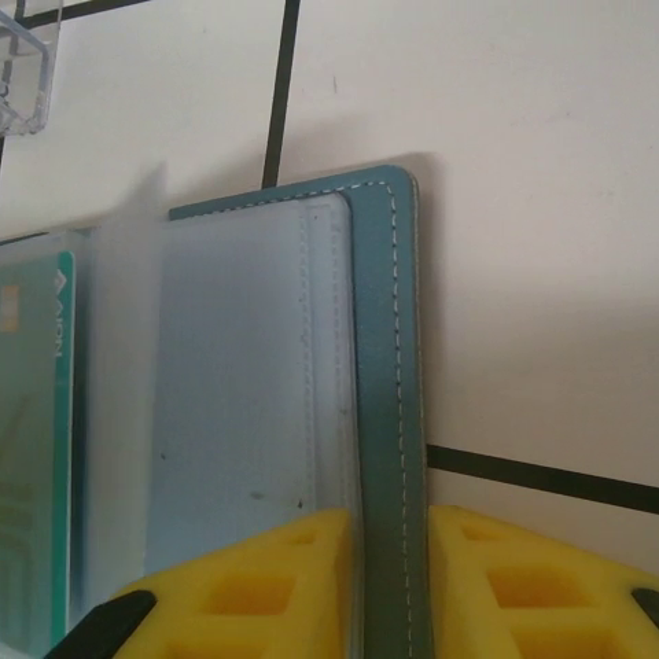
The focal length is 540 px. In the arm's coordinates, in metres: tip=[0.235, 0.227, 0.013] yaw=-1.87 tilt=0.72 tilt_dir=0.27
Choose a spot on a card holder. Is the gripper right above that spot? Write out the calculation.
Card holder: at (382, 343)
Where the gripper would land: (390, 535)
Gap right in the image ≈ 0.002 m
Gap up in the image ≈ 0.032 m
Image right, in the arm's axes = (cos(yaw), sin(yaw)) = (cos(-1.87), sin(-1.87)) = (-0.295, -0.956)
Image up, in the arm's axes = (-sin(yaw), cos(yaw)) = (0.956, -0.295)
Move = gap right · image right + gap up · image up = 0.002 · (-0.295, -0.956) + 0.032 · (0.956, -0.295) = (0.030, -0.011) m
New position = tip + move = (0.235, 0.227) + (0.030, -0.011) = (0.265, 0.216) m
Distance to move = √(0.030² + (-0.011)²) = 0.032 m
Lined up (within 0.02 m)? 0.032 ≥ 0.02, so no
